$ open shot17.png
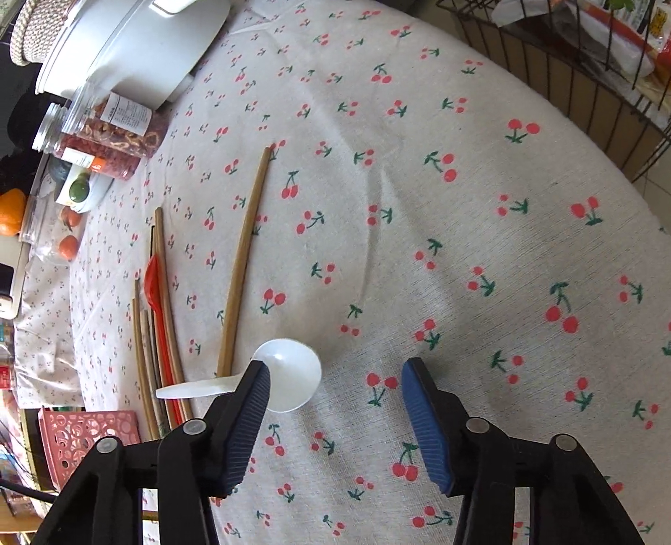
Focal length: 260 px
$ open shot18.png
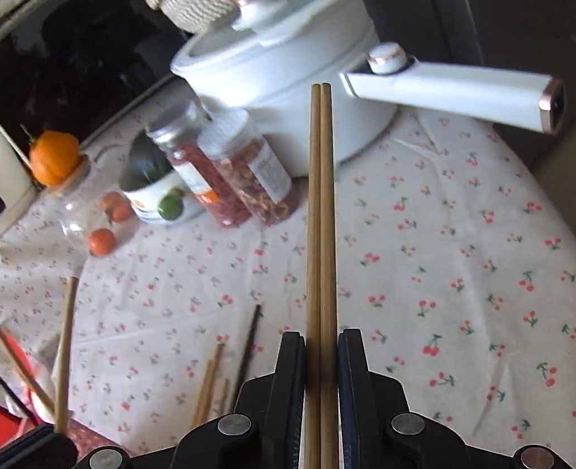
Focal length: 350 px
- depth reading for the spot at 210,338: 15 inches.
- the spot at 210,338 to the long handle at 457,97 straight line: 12 inches.
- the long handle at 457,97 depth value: 12 inches.
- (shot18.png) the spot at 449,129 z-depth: 16 inches.
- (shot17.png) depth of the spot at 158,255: 9 inches.
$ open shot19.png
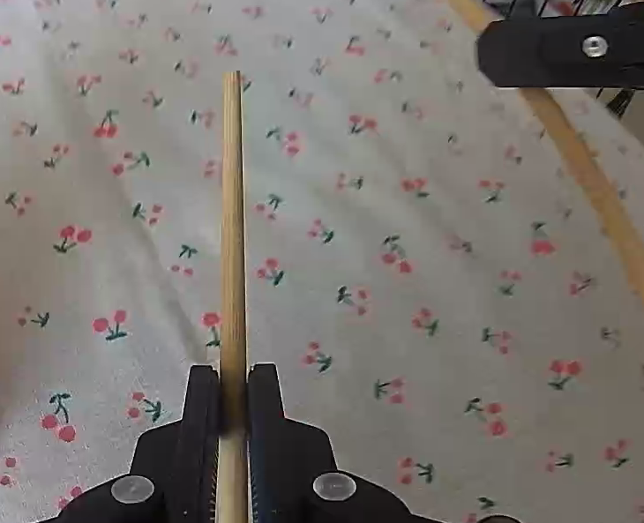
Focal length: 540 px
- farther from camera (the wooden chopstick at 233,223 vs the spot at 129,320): The spot at 129,320.
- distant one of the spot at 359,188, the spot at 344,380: The spot at 359,188.
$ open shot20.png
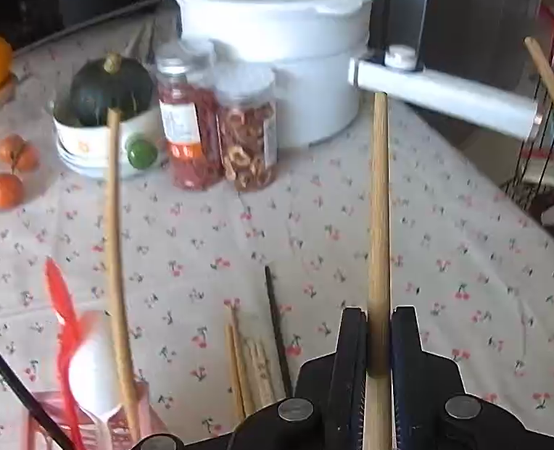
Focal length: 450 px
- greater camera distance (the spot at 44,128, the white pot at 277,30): The spot at 44,128.
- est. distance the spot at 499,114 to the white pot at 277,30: 9 inches.
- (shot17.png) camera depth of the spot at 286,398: 5 inches.
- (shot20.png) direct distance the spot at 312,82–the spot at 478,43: 24 inches.
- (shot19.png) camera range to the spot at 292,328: 8 inches.
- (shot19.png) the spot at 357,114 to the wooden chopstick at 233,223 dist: 6 inches.
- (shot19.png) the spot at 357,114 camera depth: 11 inches.
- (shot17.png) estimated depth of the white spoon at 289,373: 5 inches.
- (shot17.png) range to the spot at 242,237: 7 inches.
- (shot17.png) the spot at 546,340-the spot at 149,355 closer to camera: The spot at 546,340.
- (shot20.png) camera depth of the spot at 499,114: 15 inches.
